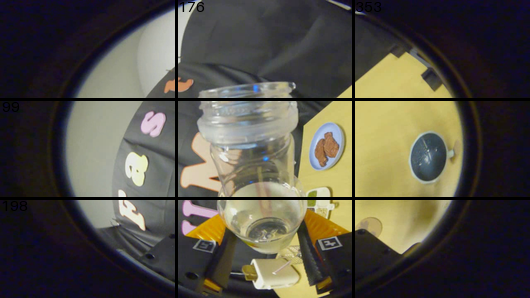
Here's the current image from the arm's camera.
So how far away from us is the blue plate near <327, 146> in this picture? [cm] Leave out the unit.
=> 48.7
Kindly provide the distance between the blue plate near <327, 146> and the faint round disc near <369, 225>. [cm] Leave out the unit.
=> 36.2
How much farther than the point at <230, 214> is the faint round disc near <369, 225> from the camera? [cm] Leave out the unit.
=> 12.9
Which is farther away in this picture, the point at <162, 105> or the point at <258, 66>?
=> point at <258, 66>
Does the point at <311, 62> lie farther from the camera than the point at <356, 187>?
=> yes
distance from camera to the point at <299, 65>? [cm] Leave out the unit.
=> 73.9
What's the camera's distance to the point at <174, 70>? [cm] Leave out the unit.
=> 81.1
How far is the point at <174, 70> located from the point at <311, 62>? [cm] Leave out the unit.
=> 124.3
